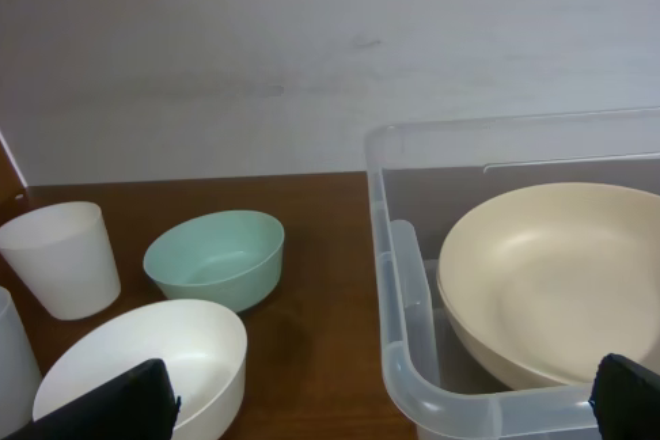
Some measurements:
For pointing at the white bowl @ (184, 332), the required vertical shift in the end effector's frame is down.
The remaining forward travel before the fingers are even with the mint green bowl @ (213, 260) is 30.1 cm.
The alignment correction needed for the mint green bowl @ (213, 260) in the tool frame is 17.2 cm left and 14.8 cm down.
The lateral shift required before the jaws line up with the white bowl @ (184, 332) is 14.7 cm left.
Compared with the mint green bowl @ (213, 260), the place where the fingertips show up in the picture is lower.
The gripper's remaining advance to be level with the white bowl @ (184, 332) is 17.8 cm.
